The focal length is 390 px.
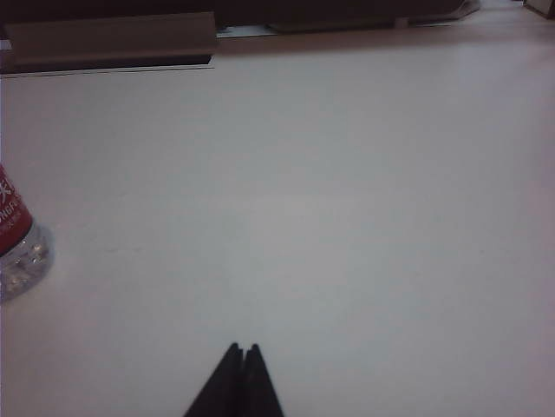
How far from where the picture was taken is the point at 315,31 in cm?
72.3

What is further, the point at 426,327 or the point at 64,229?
the point at 64,229

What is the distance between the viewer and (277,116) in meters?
0.46

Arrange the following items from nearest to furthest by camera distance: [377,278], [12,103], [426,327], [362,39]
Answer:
[426,327], [377,278], [12,103], [362,39]

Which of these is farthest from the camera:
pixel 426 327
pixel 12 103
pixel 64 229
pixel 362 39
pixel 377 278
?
pixel 362 39

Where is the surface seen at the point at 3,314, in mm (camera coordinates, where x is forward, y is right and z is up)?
(256, -181, -70)

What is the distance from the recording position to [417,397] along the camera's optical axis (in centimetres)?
19.8

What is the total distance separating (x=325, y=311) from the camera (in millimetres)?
241

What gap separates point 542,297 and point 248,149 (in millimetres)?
277

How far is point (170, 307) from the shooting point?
252 mm

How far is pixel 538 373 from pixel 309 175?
221 mm

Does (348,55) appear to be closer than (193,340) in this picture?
No

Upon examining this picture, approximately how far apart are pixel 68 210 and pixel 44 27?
1.679 ft

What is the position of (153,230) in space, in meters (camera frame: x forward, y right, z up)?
(0.312, -0.102, -0.018)

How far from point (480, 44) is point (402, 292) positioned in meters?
0.52

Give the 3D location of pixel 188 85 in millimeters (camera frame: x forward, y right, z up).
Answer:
(556, -132, 171)

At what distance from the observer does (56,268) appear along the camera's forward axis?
28.7cm

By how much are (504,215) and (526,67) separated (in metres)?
0.33

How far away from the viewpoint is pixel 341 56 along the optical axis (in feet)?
2.00

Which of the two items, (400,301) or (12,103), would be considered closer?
(400,301)

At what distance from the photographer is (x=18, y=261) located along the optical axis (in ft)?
0.81

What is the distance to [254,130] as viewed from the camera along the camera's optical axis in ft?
1.43

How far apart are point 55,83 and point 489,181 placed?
604 mm
